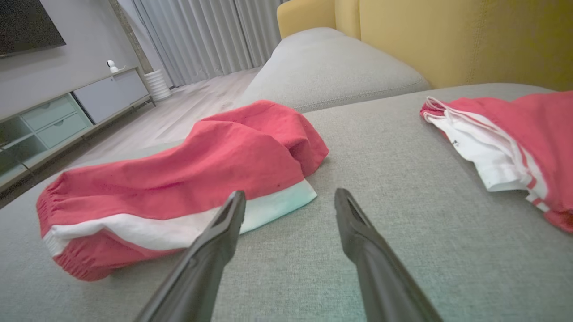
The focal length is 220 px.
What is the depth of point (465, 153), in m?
0.19
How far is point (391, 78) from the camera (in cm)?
54.7
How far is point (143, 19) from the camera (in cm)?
310.1
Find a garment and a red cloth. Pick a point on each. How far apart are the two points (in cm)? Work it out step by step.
Garment: pixel (126, 210), depth ≈ 17.5 cm
Red cloth: pixel (534, 117), depth ≈ 19.1 cm
Difference across the image ≈ 36.5 cm
Depth difference = 19.1 − 17.5 = 1.6 cm
Distance = √(difference across the image² + depth difference²) = √(36.5² + 1.6²) = 36.5 cm
